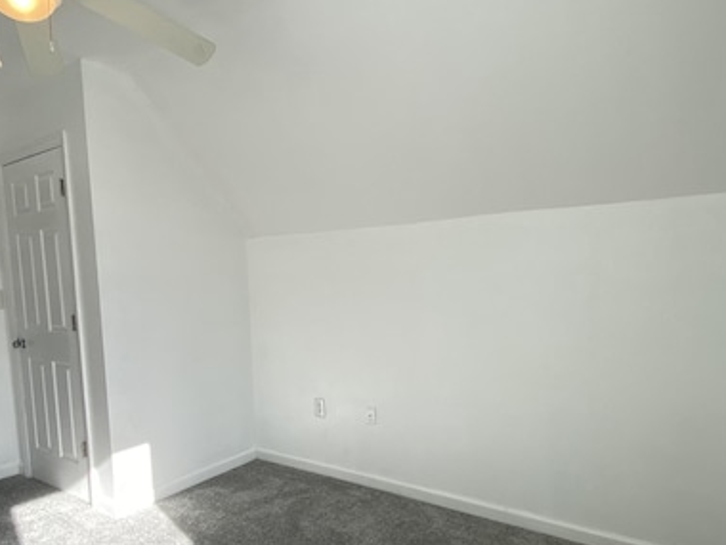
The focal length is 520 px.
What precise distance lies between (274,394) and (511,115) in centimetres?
238

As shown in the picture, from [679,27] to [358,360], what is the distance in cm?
220

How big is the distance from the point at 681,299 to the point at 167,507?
2.84 m

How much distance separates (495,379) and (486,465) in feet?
1.57

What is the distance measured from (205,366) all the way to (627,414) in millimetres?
2449

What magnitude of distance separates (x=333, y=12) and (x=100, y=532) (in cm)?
269

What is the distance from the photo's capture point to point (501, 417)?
2670mm

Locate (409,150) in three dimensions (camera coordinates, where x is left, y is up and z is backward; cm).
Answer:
(-22, 57, -260)

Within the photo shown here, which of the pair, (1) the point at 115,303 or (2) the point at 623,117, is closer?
(2) the point at 623,117

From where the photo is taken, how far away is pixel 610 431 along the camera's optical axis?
237 cm

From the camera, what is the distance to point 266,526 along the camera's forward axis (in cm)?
262

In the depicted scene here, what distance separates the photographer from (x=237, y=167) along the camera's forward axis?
3181 millimetres

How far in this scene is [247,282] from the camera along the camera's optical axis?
12.1 ft

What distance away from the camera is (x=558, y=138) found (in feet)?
7.46

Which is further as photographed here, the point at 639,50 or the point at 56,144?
the point at 56,144

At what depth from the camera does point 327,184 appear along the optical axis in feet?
9.82

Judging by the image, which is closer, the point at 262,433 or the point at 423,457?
the point at 423,457

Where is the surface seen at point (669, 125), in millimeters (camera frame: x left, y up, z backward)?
(-1155, 538, -2078)

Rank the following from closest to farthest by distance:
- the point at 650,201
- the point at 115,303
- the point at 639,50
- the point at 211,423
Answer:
the point at 639,50
the point at 650,201
the point at 115,303
the point at 211,423

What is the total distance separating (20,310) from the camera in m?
3.32

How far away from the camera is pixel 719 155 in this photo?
208 cm

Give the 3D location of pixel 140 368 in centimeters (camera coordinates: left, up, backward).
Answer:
(128, -56, -291)

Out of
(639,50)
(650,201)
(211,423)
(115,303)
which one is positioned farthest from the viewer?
(211,423)
